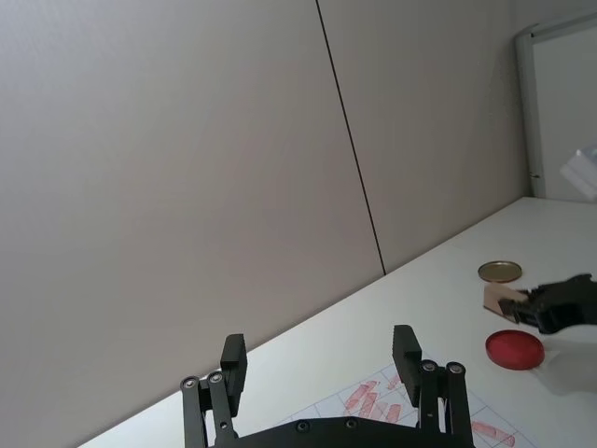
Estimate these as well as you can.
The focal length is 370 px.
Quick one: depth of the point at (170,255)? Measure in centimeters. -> 52.3 cm
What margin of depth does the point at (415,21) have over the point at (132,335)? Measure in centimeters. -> 14.2 cm
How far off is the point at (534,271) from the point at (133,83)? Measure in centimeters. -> 66.0 cm
